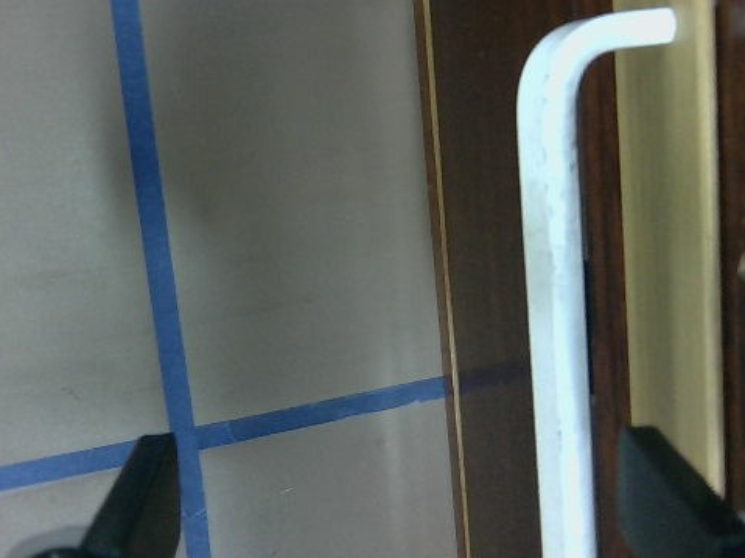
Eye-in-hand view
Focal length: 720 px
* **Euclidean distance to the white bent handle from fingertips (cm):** 9.2
